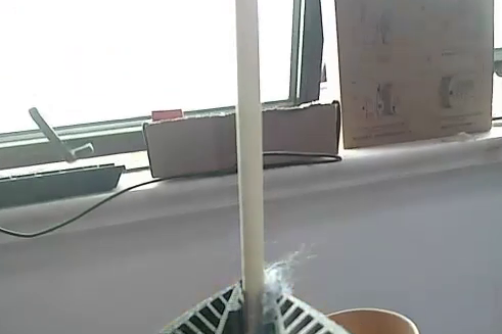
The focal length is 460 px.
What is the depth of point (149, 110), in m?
0.807
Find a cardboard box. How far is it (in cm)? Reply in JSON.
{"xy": [408, 45], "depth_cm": 53.0}
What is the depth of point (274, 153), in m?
0.433
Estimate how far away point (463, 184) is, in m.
0.541
